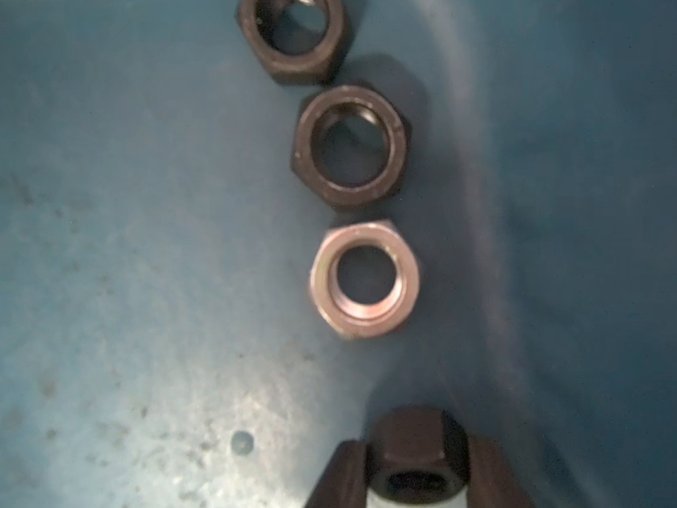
Q: Across, is the shiny silver nut near (358, 319) bigger than 0.06 m?
[A] No [B] Yes
A: A
Q: For a two-finger grasp, how wide is the black nut near (419, 446)?
A: 0.021 m
Q: Based on this photo, what's the distance between the black nut near (419, 446) and the shiny silver nut near (358, 319)?
[A] 0.027 m [B] 0.048 m [C] 0.085 m [D] 0.016 m
A: A
